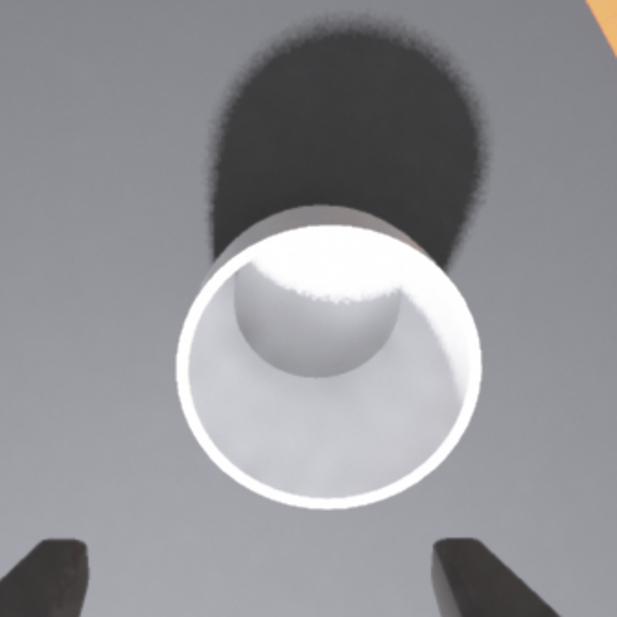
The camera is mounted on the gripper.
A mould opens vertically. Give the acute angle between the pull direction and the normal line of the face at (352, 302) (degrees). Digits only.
0

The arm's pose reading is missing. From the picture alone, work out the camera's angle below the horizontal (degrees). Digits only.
71

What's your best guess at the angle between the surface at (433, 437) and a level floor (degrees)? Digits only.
89

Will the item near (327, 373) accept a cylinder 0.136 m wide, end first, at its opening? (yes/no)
No

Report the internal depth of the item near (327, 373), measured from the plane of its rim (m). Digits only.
0.064

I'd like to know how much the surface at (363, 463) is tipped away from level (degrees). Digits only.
88

